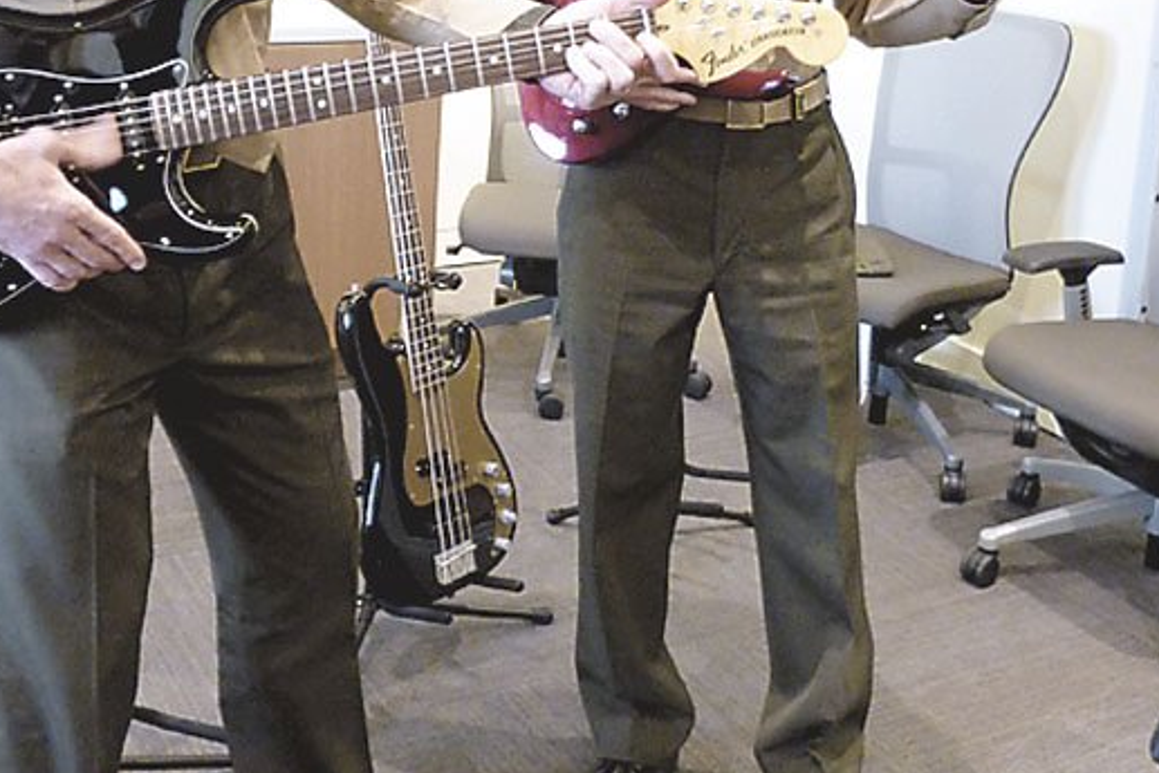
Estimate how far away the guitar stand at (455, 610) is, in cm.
255.3
